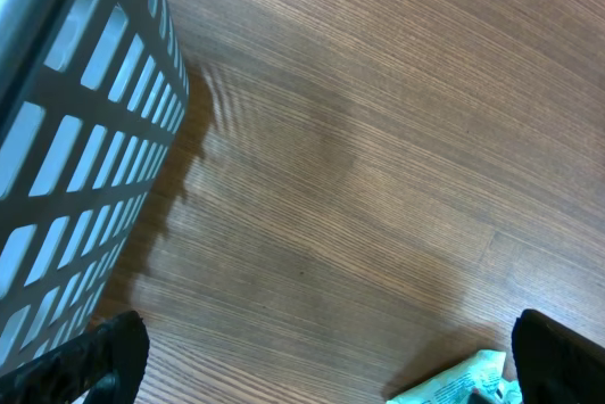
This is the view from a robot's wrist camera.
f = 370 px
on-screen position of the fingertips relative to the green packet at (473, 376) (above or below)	above
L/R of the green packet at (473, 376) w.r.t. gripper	right
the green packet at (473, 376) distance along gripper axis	17.7 cm
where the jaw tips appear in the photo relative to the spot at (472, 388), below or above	above
